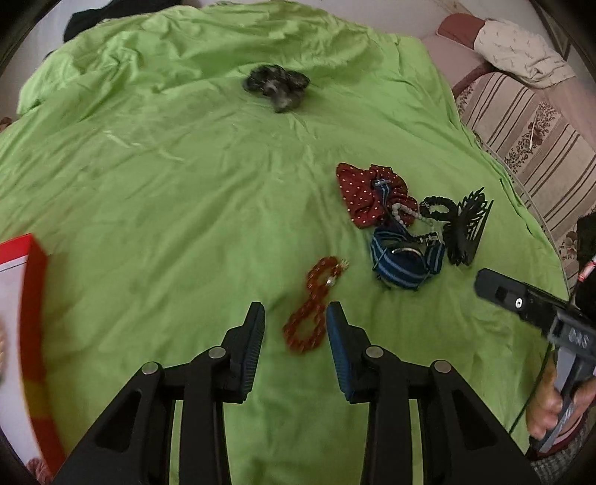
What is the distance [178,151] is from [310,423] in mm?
255

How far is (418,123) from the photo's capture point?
350 mm

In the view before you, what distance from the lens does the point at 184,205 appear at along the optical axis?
164mm

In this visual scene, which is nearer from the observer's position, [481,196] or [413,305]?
[413,305]

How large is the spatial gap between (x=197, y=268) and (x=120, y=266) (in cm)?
6.0

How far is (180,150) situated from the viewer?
0.650ft

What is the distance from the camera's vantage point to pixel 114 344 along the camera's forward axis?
3.86 inches

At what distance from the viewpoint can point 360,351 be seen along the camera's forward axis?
0.260 ft

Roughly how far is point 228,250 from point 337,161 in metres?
0.163

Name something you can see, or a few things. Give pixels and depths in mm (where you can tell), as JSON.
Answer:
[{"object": "green bedsheet", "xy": [168, 179], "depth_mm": 174}, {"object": "amber bead bracelet", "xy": [315, 304]}, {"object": "dark scrunchie", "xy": [278, 84], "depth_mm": 260}, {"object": "red-rimmed tray", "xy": [34, 321]}]

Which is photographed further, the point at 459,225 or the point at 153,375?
the point at 459,225

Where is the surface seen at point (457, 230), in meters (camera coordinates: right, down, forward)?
(0.171, -0.021, 0.199)

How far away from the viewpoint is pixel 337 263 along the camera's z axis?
6.71 inches

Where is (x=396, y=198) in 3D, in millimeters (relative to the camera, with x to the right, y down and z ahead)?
(105, -53, 220)

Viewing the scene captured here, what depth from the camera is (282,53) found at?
306 millimetres

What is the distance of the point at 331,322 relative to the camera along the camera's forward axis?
0.334ft

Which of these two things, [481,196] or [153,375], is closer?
[153,375]

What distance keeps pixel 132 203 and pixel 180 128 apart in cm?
12.3
